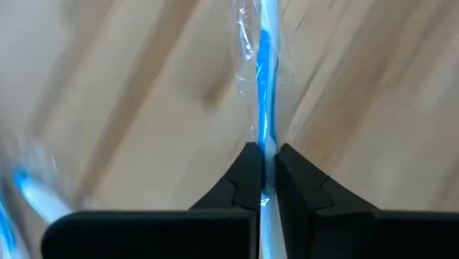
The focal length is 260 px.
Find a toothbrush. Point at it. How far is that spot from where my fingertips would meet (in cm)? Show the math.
Where the fingertips would meet: at (266, 160), depth ≈ 11.0 cm
Toothbrush: at (46, 202), depth ≈ 16.0 cm
Ahead = object depth − fingertip depth = 16.0 − 11.0 = 5.0 cm
Right of the fingertips ≈ -12.9 cm
Down from the fingertips ≈ 3.5 cm
Straight-line distance = √(ahead² + right² + down²) = √(5.0² + (-12.9)² + 3.5²) = 14.3 cm
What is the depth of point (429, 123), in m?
0.183
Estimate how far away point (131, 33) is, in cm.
16.3
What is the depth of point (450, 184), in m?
0.187
